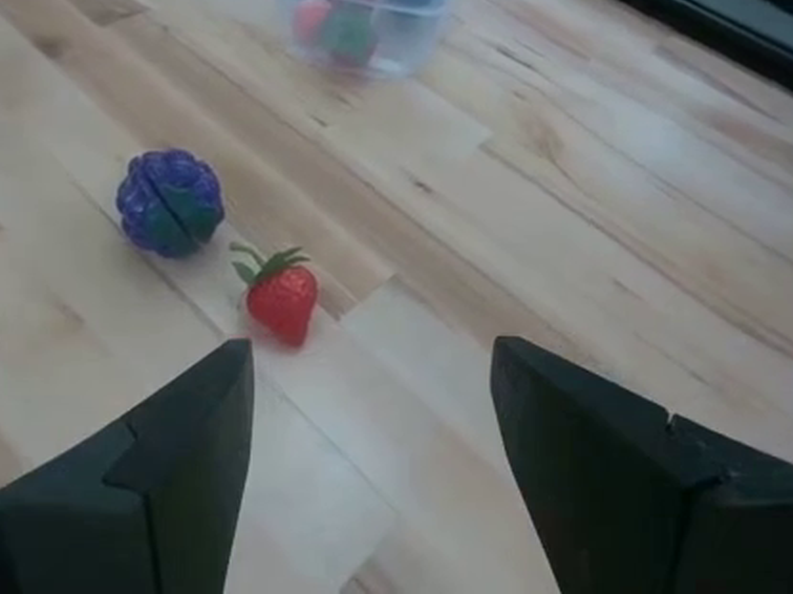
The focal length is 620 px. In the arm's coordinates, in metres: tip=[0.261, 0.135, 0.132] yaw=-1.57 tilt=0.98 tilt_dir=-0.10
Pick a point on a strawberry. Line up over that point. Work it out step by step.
Strawberry: at (281, 298)
Where the gripper would land: (286, 536)
Error right in the image ≈ -0.007 m
Error up in the image ≈ 0.092 m
Image right, in the arm's axes = (cos(yaw), sin(yaw)) = (cos(-1.57), sin(-1.57)) = (0.001, -1.000)
Image up, in the arm's axes = (-sin(yaw), cos(yaw)) = (1.000, 0.001)
Move = error right × image right + error up × image up = -0.007 × (0.001, -1.000) + 0.092 × (1.000, 0.001) = (0.092, 0.007) m
Goal = tip + move = (0.261, 0.135) + (0.092, 0.007) = (0.353, 0.142) m
Length of the move = √(0.092² + 0.007²) = 0.092 m
Lined up already (within 0.02 m)? 0.092 ≥ 0.02, so no
